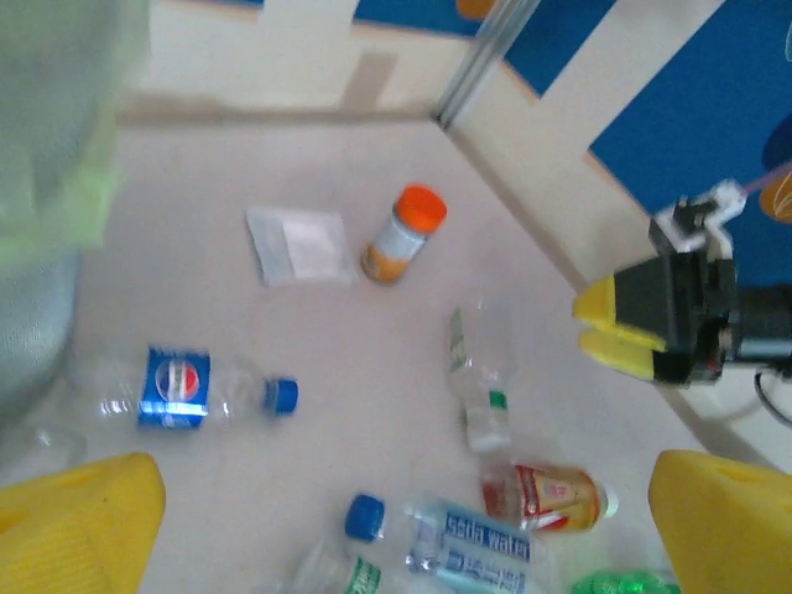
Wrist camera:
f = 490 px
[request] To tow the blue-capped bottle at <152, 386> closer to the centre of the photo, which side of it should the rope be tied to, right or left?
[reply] Right.
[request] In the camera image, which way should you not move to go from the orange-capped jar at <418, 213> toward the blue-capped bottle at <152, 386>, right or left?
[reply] Right.
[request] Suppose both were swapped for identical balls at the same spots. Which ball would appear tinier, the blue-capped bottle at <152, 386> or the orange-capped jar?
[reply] The orange-capped jar.
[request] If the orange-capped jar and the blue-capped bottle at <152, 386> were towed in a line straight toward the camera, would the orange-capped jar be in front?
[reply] No.
